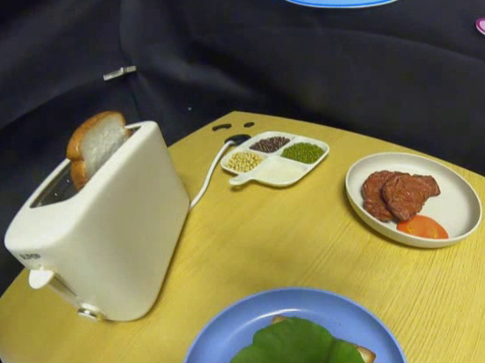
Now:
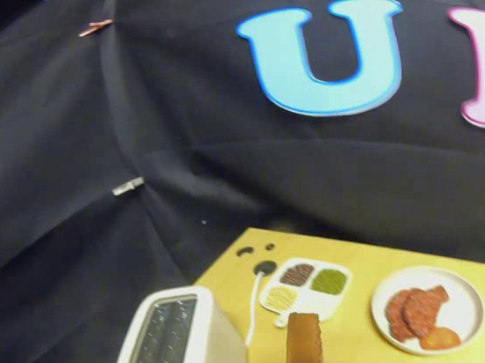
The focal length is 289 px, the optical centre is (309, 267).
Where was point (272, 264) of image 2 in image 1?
[246, 136]
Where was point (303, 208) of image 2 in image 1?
[293, 95]
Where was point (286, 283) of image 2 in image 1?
[254, 149]
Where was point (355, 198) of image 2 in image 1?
[350, 87]
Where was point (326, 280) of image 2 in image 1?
[300, 151]
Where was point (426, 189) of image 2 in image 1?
[429, 86]
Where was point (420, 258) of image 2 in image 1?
[413, 152]
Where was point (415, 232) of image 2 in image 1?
[411, 131]
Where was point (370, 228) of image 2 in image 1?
[362, 121]
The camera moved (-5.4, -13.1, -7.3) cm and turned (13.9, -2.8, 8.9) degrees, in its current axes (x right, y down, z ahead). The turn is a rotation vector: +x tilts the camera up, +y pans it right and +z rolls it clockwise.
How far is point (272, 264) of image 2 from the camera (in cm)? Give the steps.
Match in image 1: (246, 136)
Lens distortion: too large to triangulate
Depth by eye ≈ 68.5 cm
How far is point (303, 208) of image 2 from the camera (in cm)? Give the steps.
Match in image 1: (293, 95)
Lens distortion: too large to triangulate
Depth by eye ≈ 73.9 cm
